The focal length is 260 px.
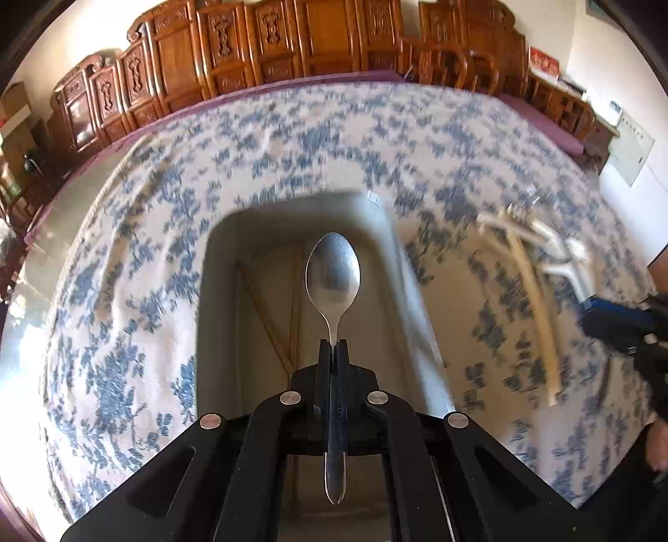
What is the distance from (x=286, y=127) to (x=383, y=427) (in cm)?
40.8

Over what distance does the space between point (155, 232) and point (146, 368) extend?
16.1cm

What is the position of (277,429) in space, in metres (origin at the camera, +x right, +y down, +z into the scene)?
(-0.016, 0.043, 0.065)

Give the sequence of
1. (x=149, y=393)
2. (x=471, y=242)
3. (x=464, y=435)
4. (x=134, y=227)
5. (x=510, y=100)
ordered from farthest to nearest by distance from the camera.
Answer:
(x=510, y=100), (x=134, y=227), (x=471, y=242), (x=149, y=393), (x=464, y=435)

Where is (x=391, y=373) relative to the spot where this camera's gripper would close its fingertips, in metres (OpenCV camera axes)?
(0.038, 0.025, 0.029)

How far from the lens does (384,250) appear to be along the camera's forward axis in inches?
7.31

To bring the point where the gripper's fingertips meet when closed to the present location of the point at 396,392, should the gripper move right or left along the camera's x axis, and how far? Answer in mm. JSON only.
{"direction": "right", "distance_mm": 41}

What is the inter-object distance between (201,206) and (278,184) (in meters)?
0.094

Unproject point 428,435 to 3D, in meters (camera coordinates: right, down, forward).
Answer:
(0.029, 0.047, 0.066)

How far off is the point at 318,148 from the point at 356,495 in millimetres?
360

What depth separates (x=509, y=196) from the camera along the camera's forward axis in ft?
0.817

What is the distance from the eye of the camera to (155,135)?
1.371 ft

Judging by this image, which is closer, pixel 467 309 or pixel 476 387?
pixel 476 387

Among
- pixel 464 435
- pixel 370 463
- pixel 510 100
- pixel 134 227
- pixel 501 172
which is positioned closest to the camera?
pixel 464 435

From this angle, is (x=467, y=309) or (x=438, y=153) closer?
(x=467, y=309)

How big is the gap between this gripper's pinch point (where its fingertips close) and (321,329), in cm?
4.8

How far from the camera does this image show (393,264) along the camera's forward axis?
168 mm

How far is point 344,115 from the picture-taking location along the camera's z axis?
35.9 centimetres

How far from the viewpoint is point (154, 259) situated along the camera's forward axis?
222 mm

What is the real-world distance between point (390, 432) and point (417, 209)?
0.218m

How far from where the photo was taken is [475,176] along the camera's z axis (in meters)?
0.268

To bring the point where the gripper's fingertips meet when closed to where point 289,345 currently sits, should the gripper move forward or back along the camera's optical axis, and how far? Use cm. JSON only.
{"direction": "forward", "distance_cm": 4.2}

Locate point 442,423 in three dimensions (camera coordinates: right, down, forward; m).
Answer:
(0.034, 0.044, 0.067)

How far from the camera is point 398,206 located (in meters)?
0.239

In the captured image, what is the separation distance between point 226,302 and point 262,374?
2.17 inches

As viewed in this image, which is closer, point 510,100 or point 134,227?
point 134,227

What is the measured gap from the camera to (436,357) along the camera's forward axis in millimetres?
114
